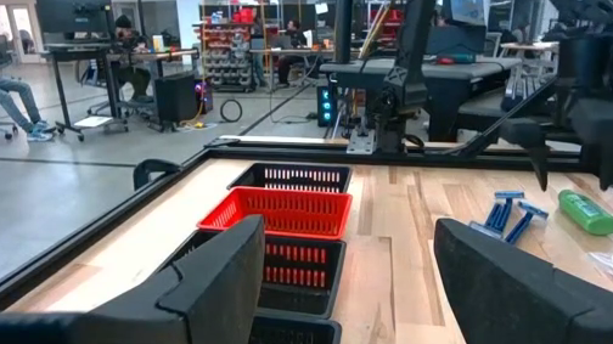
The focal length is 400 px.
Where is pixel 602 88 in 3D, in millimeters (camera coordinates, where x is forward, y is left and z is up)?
(449, -349, 99)

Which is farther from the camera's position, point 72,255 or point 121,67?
point 121,67

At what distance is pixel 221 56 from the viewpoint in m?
4.518

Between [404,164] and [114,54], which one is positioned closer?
[404,164]

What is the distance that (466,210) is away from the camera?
1.929 ft

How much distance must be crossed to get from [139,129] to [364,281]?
12.189ft

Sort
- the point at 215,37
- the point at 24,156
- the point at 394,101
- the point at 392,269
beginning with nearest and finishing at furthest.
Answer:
1. the point at 392,269
2. the point at 394,101
3. the point at 24,156
4. the point at 215,37

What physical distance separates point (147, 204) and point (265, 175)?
0.672 feet

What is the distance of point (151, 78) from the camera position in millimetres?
4036

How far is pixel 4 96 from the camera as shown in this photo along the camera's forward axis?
11.311 feet

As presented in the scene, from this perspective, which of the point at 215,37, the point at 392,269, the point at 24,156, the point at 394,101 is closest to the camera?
the point at 392,269

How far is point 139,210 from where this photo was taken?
2.110ft

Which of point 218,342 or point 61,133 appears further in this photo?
point 61,133

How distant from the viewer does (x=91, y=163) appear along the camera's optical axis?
3019 mm

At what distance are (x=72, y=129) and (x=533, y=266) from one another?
4339 millimetres

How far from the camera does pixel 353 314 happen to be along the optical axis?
40.4cm

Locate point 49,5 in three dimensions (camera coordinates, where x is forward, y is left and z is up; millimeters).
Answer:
(3267, 2143, 1390)

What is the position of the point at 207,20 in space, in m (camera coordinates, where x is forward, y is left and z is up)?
(4.445, 1.122, 1.726)

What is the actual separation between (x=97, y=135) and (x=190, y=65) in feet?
4.560

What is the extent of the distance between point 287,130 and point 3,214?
2.136 m

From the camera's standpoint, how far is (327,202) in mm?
534

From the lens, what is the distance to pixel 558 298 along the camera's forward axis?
0.063m

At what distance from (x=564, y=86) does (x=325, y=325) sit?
0.428 metres
